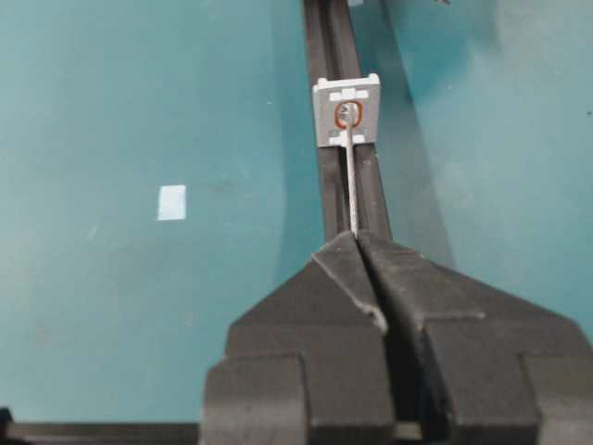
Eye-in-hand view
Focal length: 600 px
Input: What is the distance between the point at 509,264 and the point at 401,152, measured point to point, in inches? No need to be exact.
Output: Approximately 3 inches.
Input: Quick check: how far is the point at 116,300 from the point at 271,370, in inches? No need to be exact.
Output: Approximately 6 inches.
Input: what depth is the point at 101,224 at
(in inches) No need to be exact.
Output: Approximately 10 inches.
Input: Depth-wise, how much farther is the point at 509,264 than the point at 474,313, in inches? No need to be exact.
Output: Approximately 5 inches.
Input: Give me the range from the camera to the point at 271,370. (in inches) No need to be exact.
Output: Approximately 3 inches.
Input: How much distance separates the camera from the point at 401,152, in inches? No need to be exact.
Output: Approximately 10 inches.
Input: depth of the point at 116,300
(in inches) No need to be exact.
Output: Approximately 9 inches.
